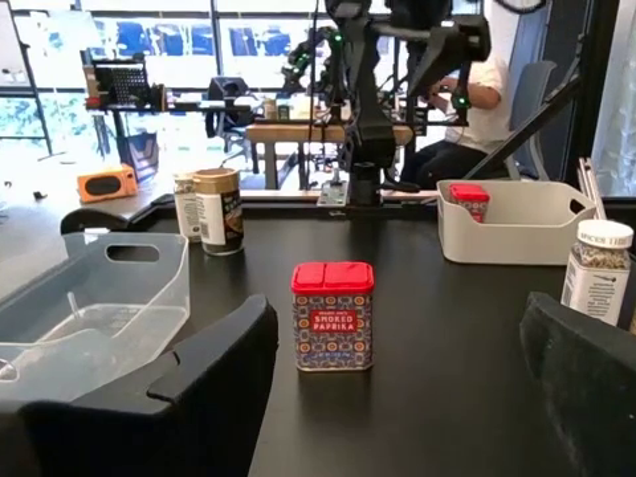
Say which is nearer to the lens: the point at [113, 300] or the point at [329, 410]. -> point at [329, 410]
Say which is nearer to the lens: the point at [440, 316] or the point at [481, 353]. -> point at [481, 353]
Say which is nearer to the lens: the point at [400, 334] or the point at [608, 21]. -> point at [400, 334]
Where along the depth axis is the point at [85, 127], counting from the camera? Answer in mm. Number only. -> 3366
how far between the point at [481, 353] and the point at [329, 410]
Answer in mm. Number only. -> 137
Straight-line distance, the point at [113, 300] to the point at [608, 21]? Answer in mm. Number only. -> 800
How distant is the point at [85, 127] from the point at [400, 334]? Answer in mm. Number only. -> 3605
